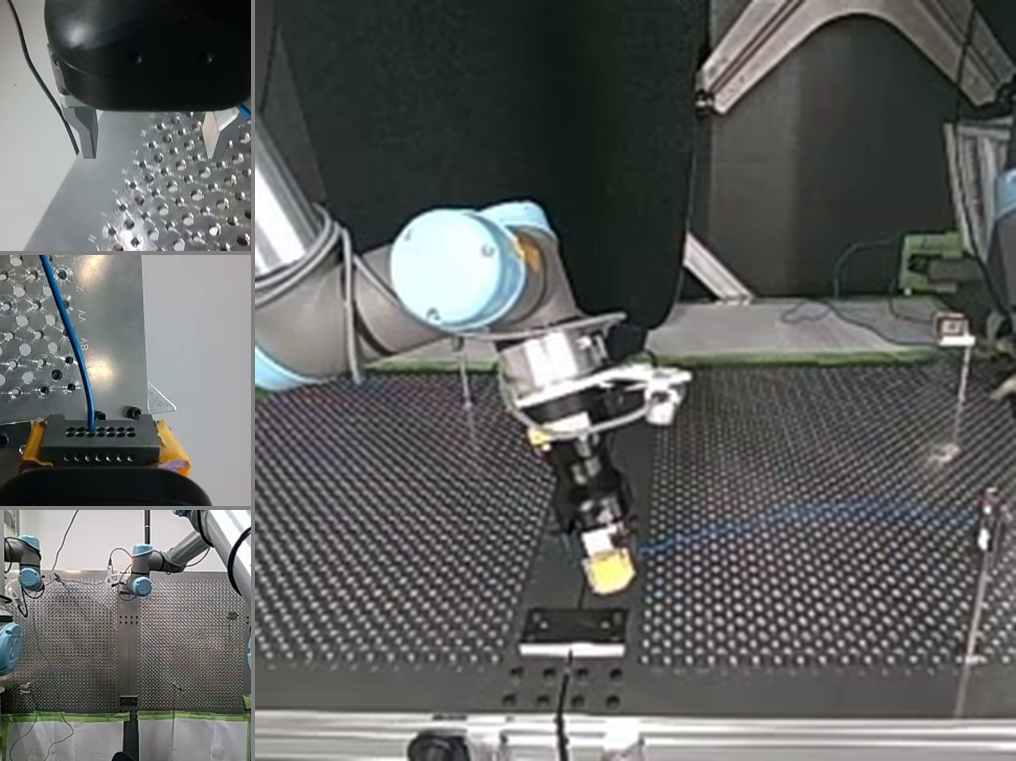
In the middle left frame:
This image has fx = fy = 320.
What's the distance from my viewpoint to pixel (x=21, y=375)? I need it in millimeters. Around 222mm.
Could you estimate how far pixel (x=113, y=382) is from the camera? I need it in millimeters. Around 249mm.
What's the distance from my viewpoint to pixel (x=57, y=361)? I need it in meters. Around 0.231m.
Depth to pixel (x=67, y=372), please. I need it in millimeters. Around 235mm.
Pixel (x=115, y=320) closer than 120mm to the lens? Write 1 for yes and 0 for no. 0
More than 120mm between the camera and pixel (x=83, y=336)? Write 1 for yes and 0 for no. 1
